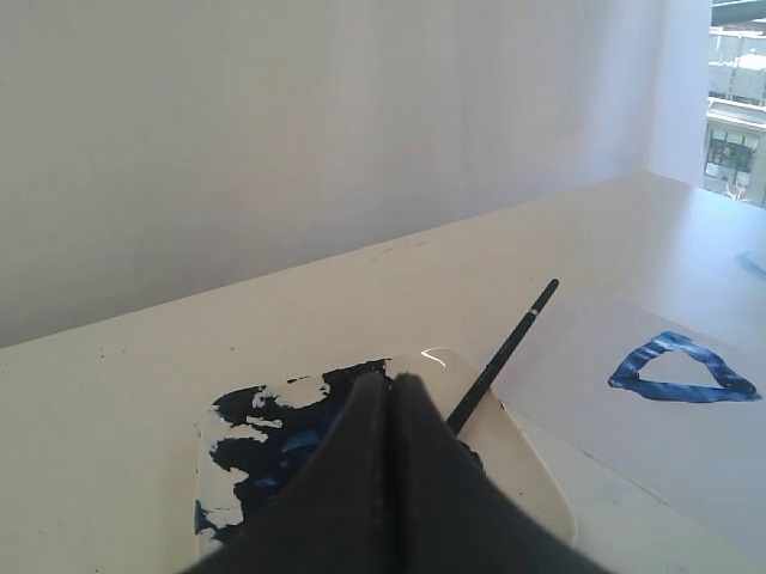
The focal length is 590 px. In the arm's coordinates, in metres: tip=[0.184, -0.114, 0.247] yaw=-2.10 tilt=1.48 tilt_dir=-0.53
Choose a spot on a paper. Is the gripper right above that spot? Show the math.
Paper: at (695, 453)
Spot straight below the gripper: below the image
Gap right in the image ≈ 0.208 m
Gap up in the image ≈ 0.224 m
Image right, in the arm's axes = (cos(yaw), sin(yaw)) = (cos(-2.10), sin(-2.10)) = (-0.505, -0.863)
Image up, in the arm's axes = (-sin(yaw), cos(yaw)) = (0.863, -0.505)
Move = gap right × image right + gap up × image up = 0.208 × (-0.505, -0.863) + 0.224 × (0.863, -0.505) = (0.088, -0.293) m
Target = tip + move = (0.184, -0.114) + (0.088, -0.293) = (0.272, -0.407) m
Distance to move = √(0.088² + (-0.293)²) = 0.306 m
Lined up (within 0.02 m)? 0.306 ≥ 0.02, so no
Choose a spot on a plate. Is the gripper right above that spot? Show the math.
Plate: at (265, 429)
Spot straight below the gripper: below the image
Gap right in the image ≈ -0.106 m
Gap up in the image ≈ 0.270 m
Image right, in the arm's axes = (cos(yaw), sin(yaw)) = (cos(-2.10), sin(-2.10)) = (-0.505, -0.863)
Image up, in the arm's axes = (-sin(yaw), cos(yaw)) = (0.863, -0.505)
Move = gap right × image right + gap up × image up = -0.106 × (-0.505, -0.863) + 0.270 × (0.863, -0.505) = (0.287, -0.045) m
Target = tip + move = (0.184, -0.114) + (0.287, -0.045) = (0.471, -0.159) m
Distance to move = √(0.287² + (-0.045)²) = 0.291 m
Lined up (within 0.02 m)? 0.291 ≥ 0.02, so no
